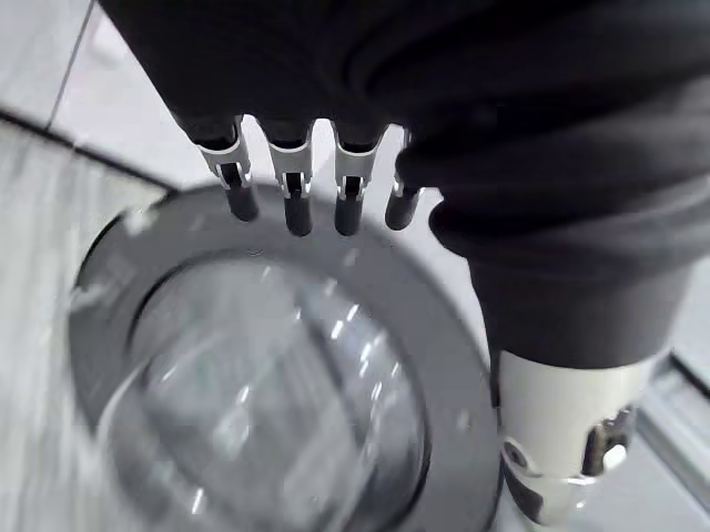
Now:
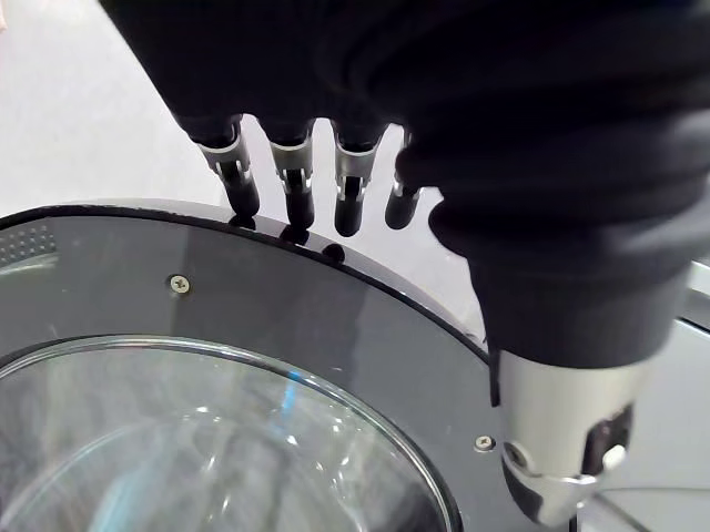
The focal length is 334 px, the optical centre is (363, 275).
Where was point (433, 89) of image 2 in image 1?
on the gripper
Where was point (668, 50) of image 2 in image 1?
on the gripper
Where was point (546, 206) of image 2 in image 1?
on the gripper
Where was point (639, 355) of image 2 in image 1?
on the gripper
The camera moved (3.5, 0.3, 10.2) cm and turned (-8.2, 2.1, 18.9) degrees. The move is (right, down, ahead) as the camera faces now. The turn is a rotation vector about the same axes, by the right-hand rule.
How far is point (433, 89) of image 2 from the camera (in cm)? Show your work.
Same point in image 1: it moves with the camera, so can't triangulate
Depth ≈ 6.4 cm
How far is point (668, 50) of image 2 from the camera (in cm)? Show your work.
Same point in image 1: it moves with the camera, so can't triangulate
Depth ≈ 4.8 cm
